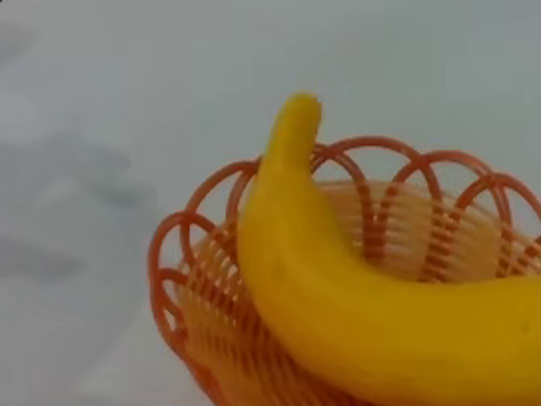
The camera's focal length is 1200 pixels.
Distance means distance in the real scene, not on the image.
The straight-line distance between the spot at pixel <154, 389> and the spot at pixel <36, 31> is 30 cm.
The straight-line distance between the spot at pixel <194, 253> and the spot at pixel <326, 111> is 15 cm.
The straight-line distance between the spot at pixel <32, 167> and the spot at pixel <24, 275> is 8 cm.
The spot at pixel <78, 177> sits 51 cm from the camera.
From where the picture was taken, the spot at pixel <194, 253> is about 39 cm away.
